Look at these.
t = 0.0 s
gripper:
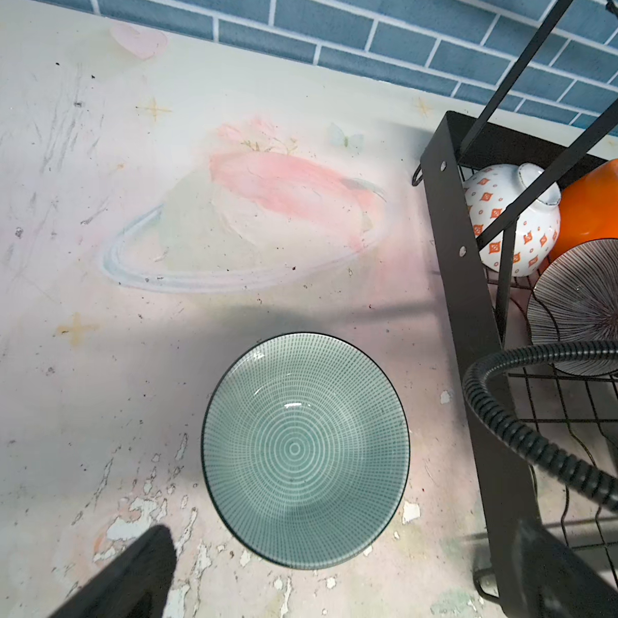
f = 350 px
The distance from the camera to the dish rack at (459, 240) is 31 cm.
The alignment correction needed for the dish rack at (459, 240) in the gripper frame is 11 cm to the right and 2 cm up.
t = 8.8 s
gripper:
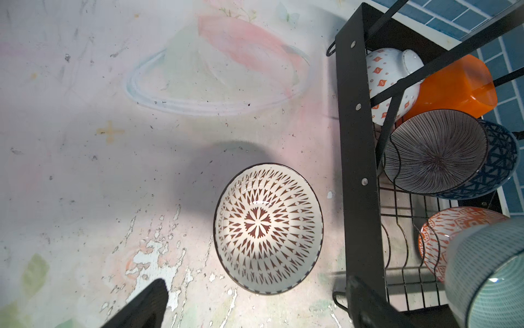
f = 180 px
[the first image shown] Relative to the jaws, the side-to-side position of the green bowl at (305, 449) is 2 cm to the left.
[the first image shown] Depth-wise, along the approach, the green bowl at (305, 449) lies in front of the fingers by 11 cm.
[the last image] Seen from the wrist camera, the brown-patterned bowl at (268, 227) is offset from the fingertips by 2 cm to the right.
